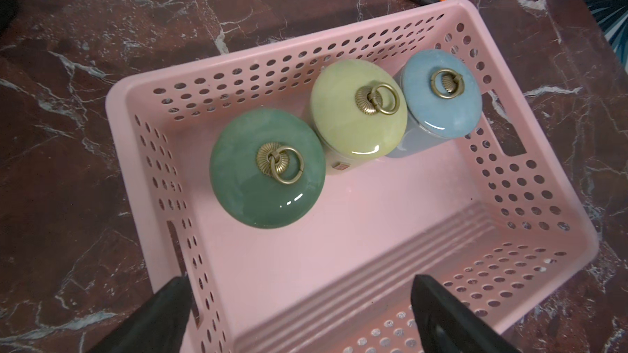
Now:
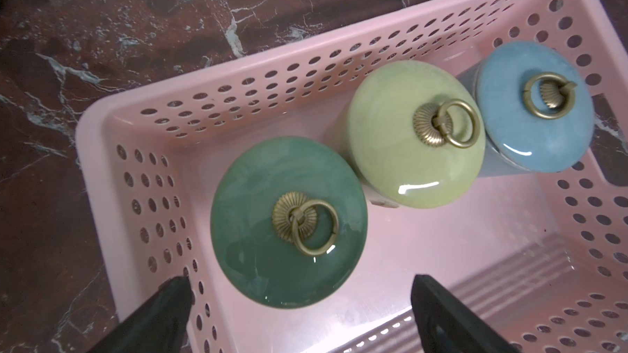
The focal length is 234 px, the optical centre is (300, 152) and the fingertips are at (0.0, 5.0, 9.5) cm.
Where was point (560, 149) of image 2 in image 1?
[458, 121]
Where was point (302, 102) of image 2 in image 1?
[279, 96]
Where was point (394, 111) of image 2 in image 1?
[341, 91]
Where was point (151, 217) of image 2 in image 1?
[159, 174]
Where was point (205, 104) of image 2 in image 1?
[202, 89]
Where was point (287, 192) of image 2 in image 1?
[267, 142]
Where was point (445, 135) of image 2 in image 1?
[375, 105]
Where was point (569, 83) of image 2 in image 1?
[458, 75]
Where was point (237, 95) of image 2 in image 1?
[228, 83]
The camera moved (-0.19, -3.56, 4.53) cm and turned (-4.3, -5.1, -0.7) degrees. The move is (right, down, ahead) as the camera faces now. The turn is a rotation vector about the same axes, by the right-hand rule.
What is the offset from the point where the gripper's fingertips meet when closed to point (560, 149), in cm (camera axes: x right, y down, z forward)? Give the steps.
Same point in image 1: (458, 121)
Lens distortion: small
Corrected for the turn = (458, 121) rotated by (4.3, 5.1, 0.7) degrees = (493, 102)
Shift in x = 493 - 560 = -67 px
Pixels from centre = 493 - 300 = 193 px
Depth = (focal length * move right - pixels from centre * move ahead) / shift = (234 * (-0.19) - 193 * 4.53) / (-67) = (-44.46 - 874.29) / (-67) = -918.75 / (-67) = 13.7 cm
Right of the camera = (x - centre x) * depth / focal length = (560 - 300) * 13.7 / 234 = 15.2 cm
Down from the camera = (y - centre y) * depth / focal length = (149 - 152) * 13.7 / 234 = -0.2 cm
Offset = (right, down, depth) - fingertips = (15.2, -0.2, 13.7) - (0.0, 5.0, 9.5) = (15.2, -5.2, 4.2) cm
Between the fingers? no
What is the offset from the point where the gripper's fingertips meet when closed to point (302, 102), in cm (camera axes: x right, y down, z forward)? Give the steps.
Same point in image 1: (279, 96)
Lens distortion: small, but non-square pixels can throw off triangulation
Depth ~ 20.7 cm
Right of the camera ~ 0.2 cm
Down from the camera ~ -4.2 cm
Offset = (right, down, depth) - fingertips = (0.2, -4.2, 20.7) - (0.0, 5.0, 9.5) = (0.2, -9.2, 11.2) cm
Between the fingers? no
